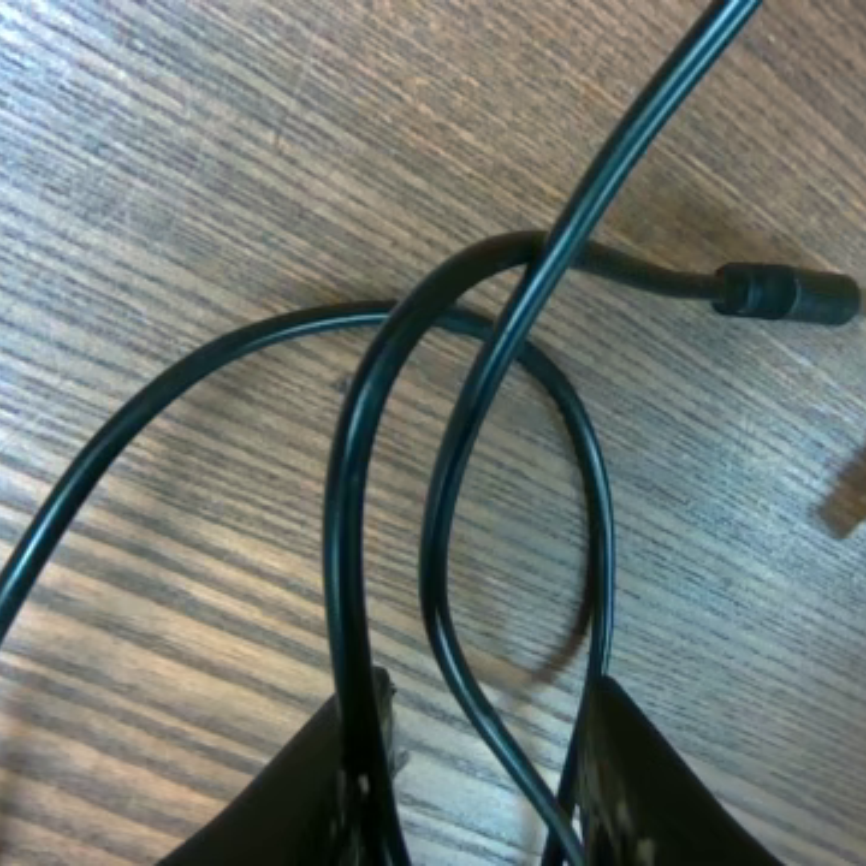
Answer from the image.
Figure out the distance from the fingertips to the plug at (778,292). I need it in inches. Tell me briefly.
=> Close to 3.0 in.
